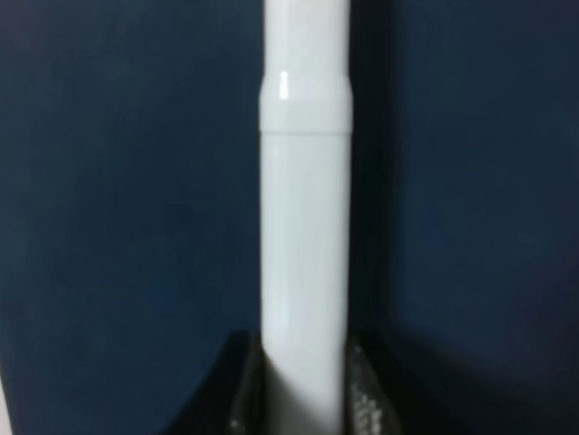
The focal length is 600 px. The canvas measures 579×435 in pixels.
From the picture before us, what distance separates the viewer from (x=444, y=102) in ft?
0.42

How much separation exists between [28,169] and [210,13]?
5.3cm

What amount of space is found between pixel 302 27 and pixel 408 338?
0.245 ft

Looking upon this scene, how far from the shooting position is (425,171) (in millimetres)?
129

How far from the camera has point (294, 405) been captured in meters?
0.10

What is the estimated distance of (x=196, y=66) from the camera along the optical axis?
5.03 inches

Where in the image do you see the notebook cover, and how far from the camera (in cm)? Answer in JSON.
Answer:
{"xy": [109, 179], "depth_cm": 13.4}

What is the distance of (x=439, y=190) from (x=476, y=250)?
0.02 metres

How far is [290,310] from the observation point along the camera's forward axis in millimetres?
102

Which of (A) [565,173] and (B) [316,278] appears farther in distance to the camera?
(A) [565,173]

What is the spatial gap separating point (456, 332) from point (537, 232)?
0.03 metres

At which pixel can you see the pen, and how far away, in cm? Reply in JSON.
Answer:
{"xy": [303, 209], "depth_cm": 10.0}

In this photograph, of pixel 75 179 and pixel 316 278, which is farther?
pixel 75 179

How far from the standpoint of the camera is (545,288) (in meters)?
0.14

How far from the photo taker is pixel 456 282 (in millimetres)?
135

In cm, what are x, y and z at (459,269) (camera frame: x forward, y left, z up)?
(13.4, -3.7, -1.1)

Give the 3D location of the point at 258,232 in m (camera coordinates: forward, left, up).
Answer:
(0.135, 0.007, -0.003)

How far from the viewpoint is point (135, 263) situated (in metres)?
0.14

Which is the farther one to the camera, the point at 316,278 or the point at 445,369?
the point at 445,369
